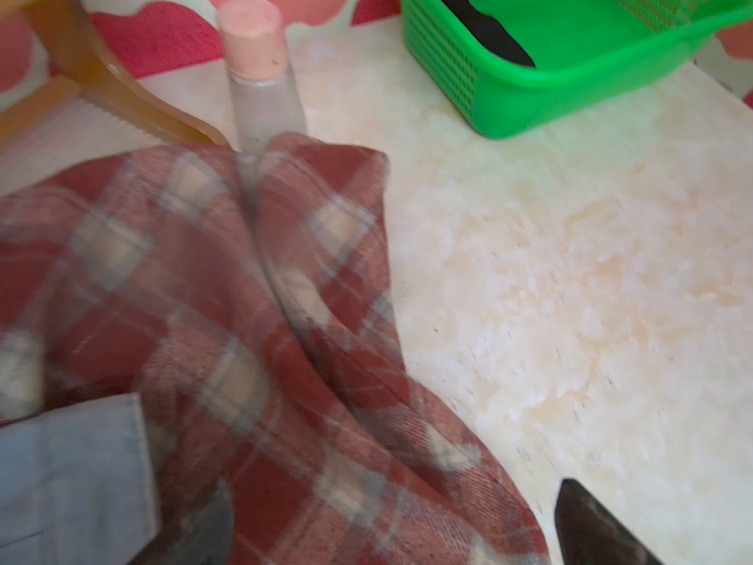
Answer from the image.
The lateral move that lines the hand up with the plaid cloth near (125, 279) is 170 mm to the left.
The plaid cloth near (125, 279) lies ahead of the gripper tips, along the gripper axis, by 156 mm.
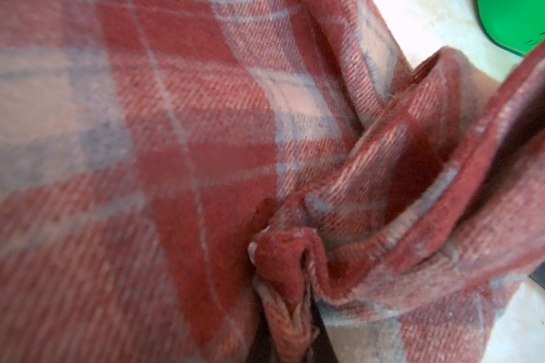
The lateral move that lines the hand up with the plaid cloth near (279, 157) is 6 mm to the left.
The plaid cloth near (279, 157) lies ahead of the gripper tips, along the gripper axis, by 24 mm.
